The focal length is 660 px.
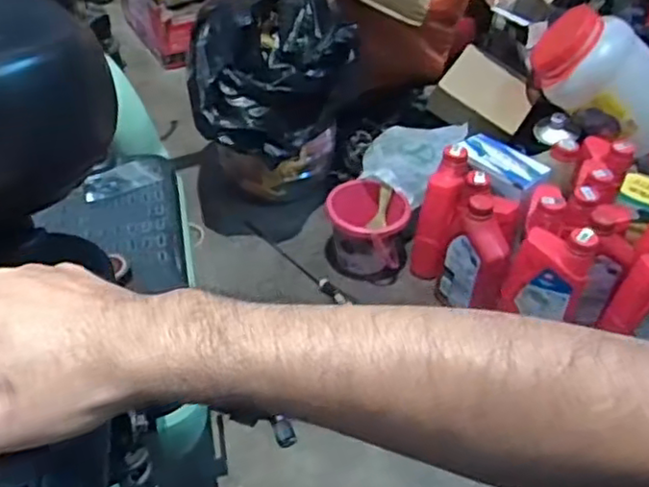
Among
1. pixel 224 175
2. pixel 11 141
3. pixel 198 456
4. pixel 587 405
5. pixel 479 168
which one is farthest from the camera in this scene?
pixel 224 175

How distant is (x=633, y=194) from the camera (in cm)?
122.6

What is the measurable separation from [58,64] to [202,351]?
0.672 feet

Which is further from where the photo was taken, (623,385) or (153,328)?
(153,328)

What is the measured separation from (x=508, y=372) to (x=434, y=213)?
0.962m

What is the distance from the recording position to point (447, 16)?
4.720 ft

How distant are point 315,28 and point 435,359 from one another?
1.124 m

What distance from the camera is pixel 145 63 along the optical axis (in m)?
2.159

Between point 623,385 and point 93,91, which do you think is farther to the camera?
point 93,91

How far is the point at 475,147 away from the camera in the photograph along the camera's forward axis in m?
1.306

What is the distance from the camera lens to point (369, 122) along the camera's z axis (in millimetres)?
1485

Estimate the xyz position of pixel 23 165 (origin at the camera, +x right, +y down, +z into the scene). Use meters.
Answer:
(-0.177, -0.046, 0.387)

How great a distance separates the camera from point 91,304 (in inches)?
11.64

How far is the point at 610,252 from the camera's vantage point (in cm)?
111.1

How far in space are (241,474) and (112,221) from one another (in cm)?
40.9

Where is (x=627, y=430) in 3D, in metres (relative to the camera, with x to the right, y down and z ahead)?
(0.113, 0.070, 0.246)

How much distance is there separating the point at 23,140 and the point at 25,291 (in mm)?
119

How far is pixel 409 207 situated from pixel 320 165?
324mm

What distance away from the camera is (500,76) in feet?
4.340

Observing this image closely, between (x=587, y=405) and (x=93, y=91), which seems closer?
(x=587, y=405)

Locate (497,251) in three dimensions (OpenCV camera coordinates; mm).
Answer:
(286, 13, 1097)

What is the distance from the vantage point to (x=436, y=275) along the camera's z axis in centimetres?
122.9

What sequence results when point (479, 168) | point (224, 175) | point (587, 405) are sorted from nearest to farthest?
point (587, 405)
point (479, 168)
point (224, 175)
